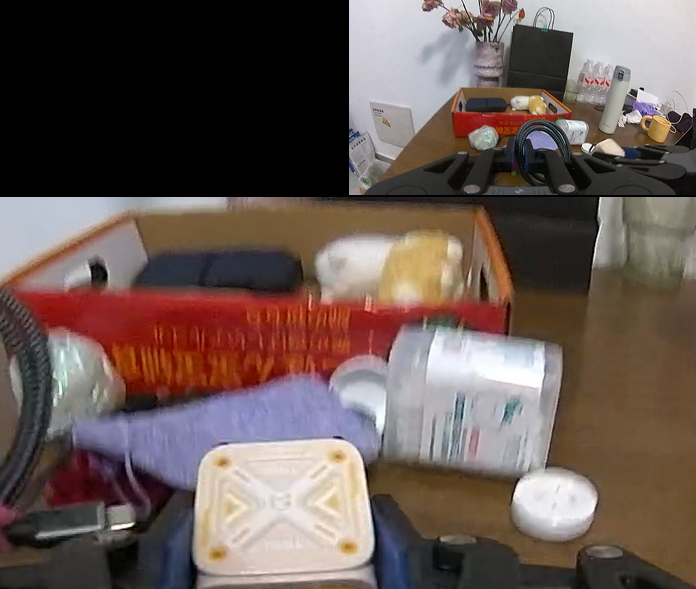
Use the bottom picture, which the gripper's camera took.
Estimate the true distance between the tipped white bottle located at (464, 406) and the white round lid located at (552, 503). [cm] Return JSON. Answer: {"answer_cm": 6.2}
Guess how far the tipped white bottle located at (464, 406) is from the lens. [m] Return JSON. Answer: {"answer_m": 0.307}
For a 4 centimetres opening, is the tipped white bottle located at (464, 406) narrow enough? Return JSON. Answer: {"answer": false}
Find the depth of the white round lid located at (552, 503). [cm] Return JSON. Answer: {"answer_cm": 28.5}
